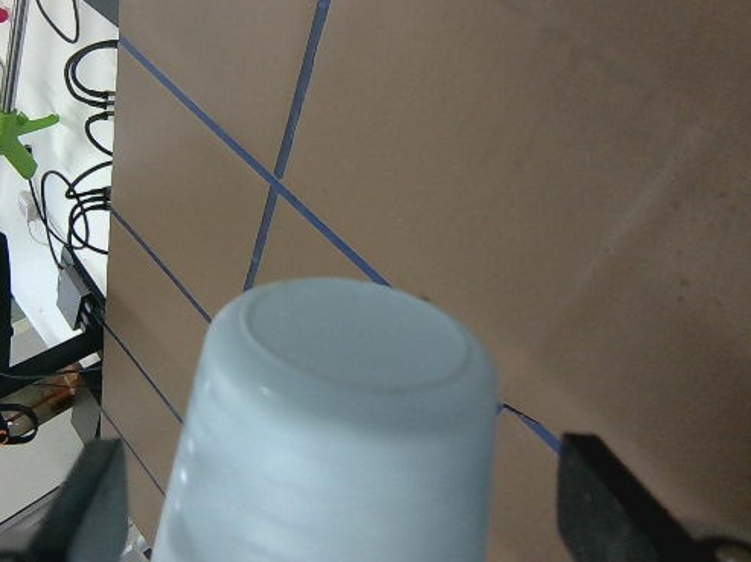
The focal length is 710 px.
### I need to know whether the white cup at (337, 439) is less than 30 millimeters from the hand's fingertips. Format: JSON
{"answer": true}

